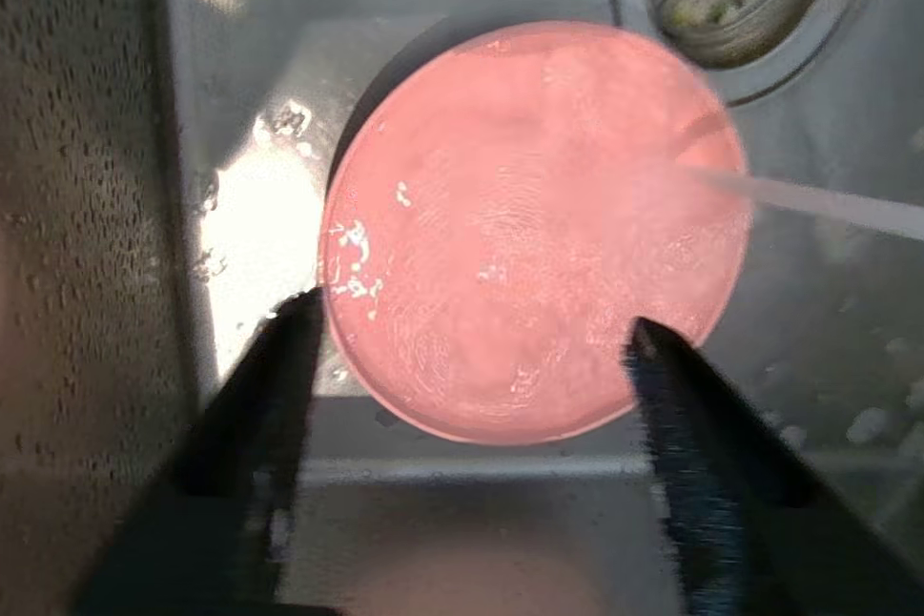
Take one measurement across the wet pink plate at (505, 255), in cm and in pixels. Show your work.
Actual size: about 19.4 cm
Opposite edges: (365, 386), (697, 76)
Apparent size = sqrt((697 - 365)^2 + (386 - 76)^2) = 454 px
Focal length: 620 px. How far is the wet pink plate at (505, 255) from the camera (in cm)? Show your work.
Depth = focal length * actual size / apparent size = 620 * 19.4 / 454 = 26.5 cm
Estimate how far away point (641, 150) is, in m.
0.27
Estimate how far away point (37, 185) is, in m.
0.15
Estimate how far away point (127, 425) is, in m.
0.22
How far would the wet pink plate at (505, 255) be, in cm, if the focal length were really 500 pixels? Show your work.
Depth = focal length * actual size / apparent size = 500 * 19.4 / 454 = 21.4 cm
